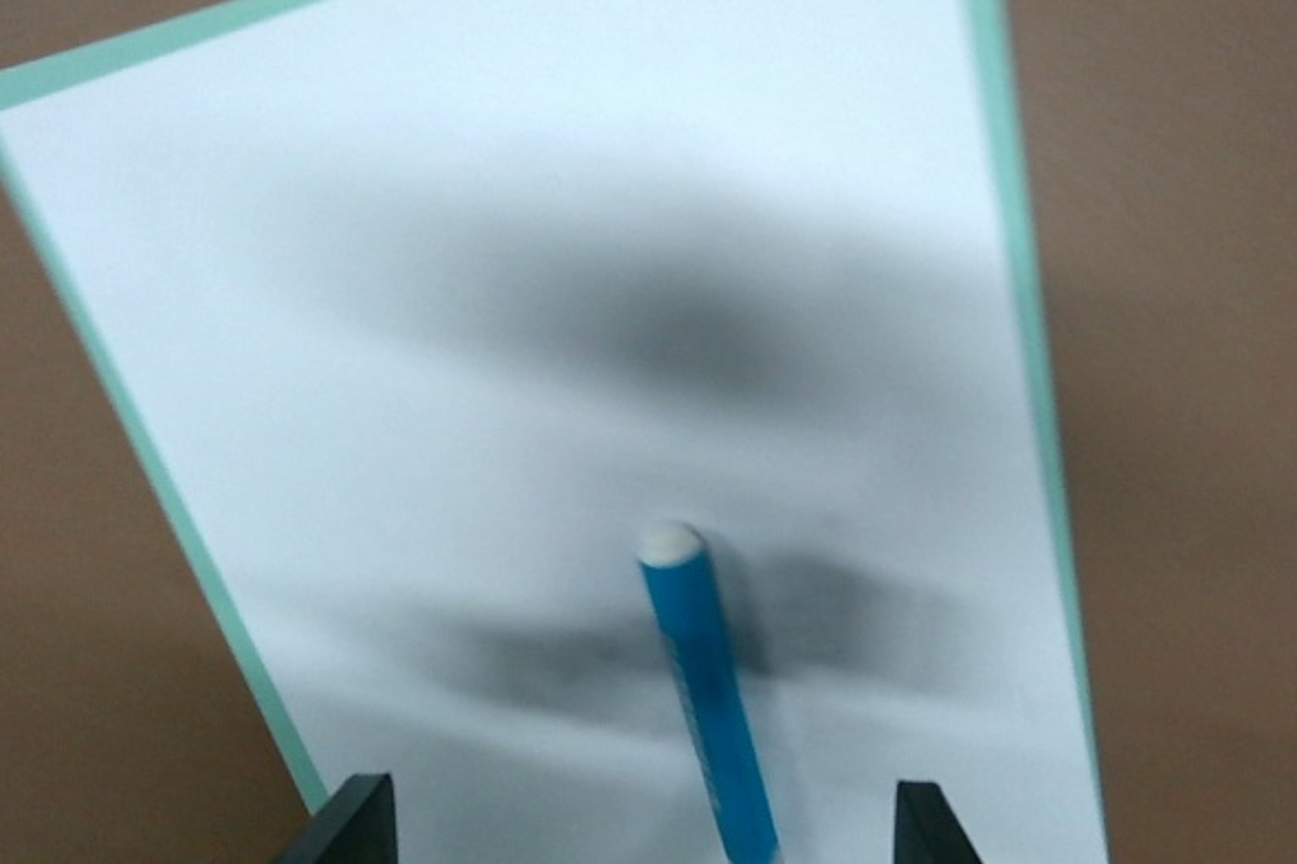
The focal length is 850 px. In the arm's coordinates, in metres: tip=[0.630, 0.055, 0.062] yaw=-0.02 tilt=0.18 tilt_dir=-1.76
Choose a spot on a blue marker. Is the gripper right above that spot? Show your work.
Blue marker: pixel (708, 711)
Spot straight below the gripper: (670, 663)
Error right in the image ≈ 0.010 m
Error up in the image ≈ -0.015 m
Image right, in the arm's axes = (cos(yaw), sin(yaw)) = (cos(-0.02), sin(-0.02)) = (1.000, -0.020)
Image up, in the arm's axes = (-sin(yaw), cos(yaw)) = (0.020, 1.000)
Move = error right × image right + error up × image up = 0.010 × (1.000, -0.020) + (-0.015) × (0.020, 1.000) = (0.010, -0.015) m
Goal = tip + move = (0.630, 0.055) + (0.010, -0.015) = (0.640, 0.040) m
Length of the move = √(0.010² + (-0.015)²) = 0.018 m
Lined up (within 0.02 m)? 0.018 < 0.02, so yes
